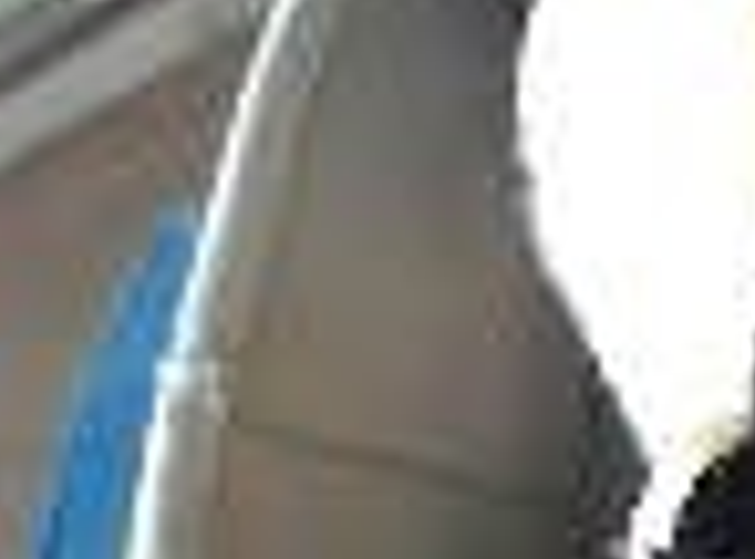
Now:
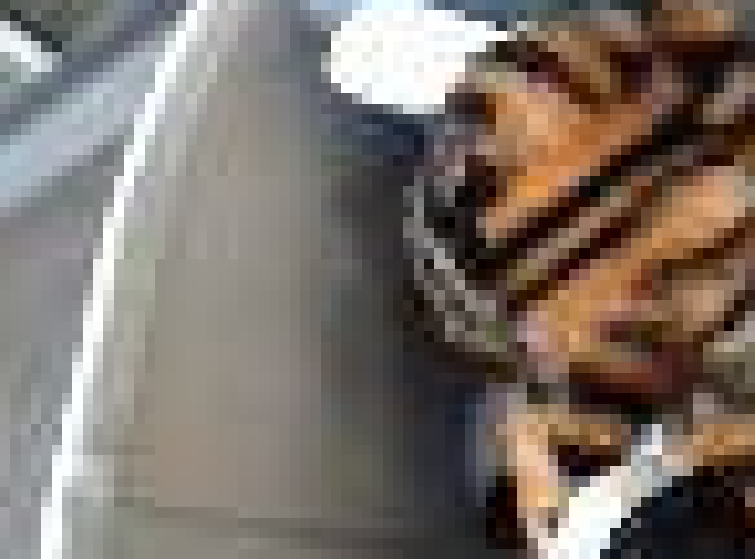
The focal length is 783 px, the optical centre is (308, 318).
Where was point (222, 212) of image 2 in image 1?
[352, 104]
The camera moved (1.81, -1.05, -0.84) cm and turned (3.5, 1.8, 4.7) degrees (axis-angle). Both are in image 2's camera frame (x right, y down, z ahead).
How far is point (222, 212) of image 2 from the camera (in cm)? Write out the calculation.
Same point in image 1: (352, 104)
Lens distortion: small
Corrected for the turn = (352, 104) rotated by (-3.5, -1.8, -4.7) degrees = (311, 153)
Shift in x = 311 - 222 = 89 px
Pixels from centre = 311 - 308 = 3 px
Depth = (focal length * move right - pixels from centre * move ahead) / shift = (783 * 1.81 - 3 * (-0.84)) / 89 = (1417.23 - (-2.52)) / 89 = 1419.75 / 89 = 16.0 cm
